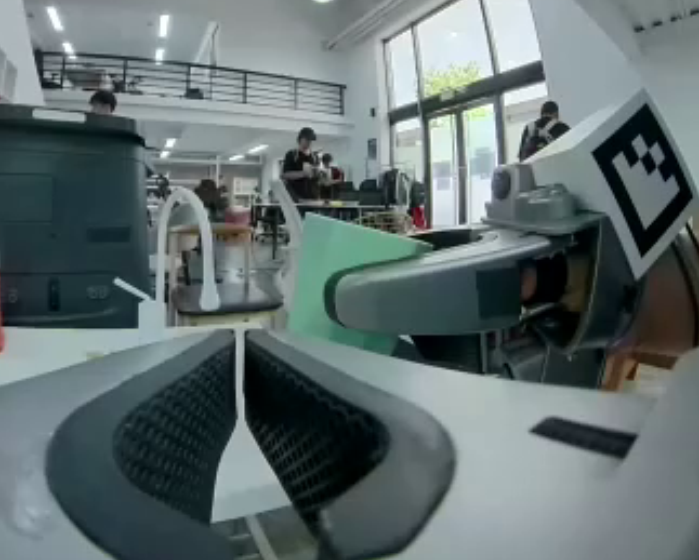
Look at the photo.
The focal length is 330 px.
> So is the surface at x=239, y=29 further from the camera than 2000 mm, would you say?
Yes
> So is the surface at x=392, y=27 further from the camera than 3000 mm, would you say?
Yes
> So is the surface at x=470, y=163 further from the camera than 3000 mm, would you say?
Yes
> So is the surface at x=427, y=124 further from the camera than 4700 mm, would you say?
Yes
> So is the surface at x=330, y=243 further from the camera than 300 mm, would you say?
No
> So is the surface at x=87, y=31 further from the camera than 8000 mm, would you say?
No
